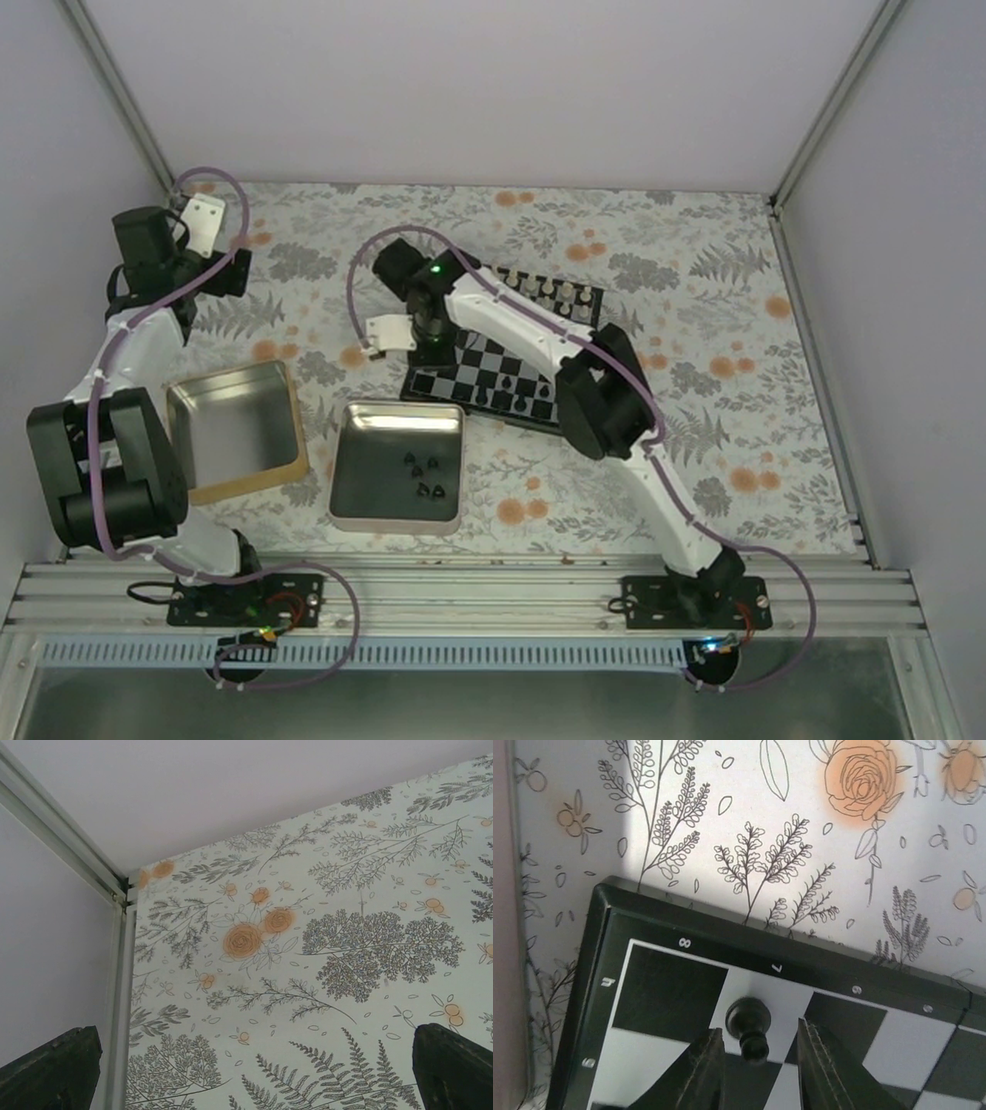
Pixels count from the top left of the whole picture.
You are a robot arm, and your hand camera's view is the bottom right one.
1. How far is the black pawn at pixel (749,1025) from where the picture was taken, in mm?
I'd say 106 millimeters.
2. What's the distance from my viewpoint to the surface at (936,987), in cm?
The depth is 12.1 centimeters.
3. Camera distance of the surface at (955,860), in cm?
Maybe 12.2 centimeters.
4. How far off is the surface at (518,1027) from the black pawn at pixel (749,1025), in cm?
8.4 centimeters or so.
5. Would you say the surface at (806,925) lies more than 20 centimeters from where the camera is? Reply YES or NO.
NO
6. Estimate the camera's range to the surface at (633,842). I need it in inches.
About 4.5 inches.
